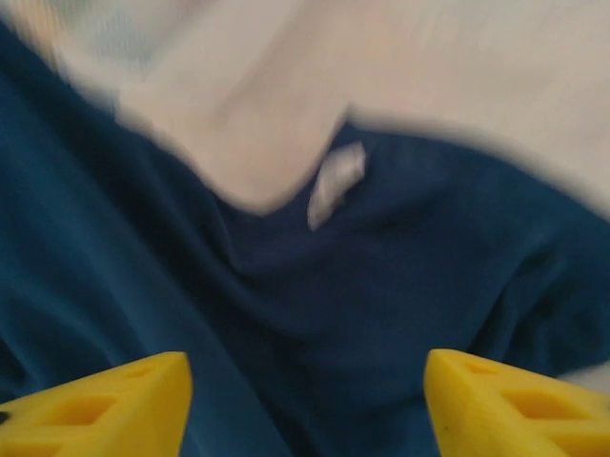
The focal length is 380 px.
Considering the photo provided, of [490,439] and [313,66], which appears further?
[313,66]

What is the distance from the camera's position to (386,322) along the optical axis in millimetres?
268

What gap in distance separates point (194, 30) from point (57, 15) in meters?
0.193

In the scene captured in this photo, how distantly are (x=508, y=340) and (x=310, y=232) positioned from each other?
0.564 feet

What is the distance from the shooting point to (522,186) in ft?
0.954

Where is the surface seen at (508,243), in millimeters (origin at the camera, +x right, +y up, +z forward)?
(150, -10, 268)

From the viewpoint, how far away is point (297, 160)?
397 millimetres

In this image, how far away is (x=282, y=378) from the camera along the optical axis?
26.0cm

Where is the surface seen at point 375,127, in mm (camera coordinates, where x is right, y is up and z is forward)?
(76, 104, 379)

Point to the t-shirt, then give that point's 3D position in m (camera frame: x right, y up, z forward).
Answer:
(400,276), at (0.077, -0.036, 0.288)

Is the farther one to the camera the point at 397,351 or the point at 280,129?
the point at 280,129

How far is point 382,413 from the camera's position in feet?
0.793

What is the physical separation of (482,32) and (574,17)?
0.080m

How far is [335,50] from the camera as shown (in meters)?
0.468

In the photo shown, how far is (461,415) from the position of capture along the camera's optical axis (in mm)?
75

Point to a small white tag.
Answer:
(335, 184)

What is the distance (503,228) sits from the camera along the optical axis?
276 millimetres

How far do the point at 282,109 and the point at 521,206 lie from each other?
0.923 ft

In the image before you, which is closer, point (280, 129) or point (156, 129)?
point (280, 129)
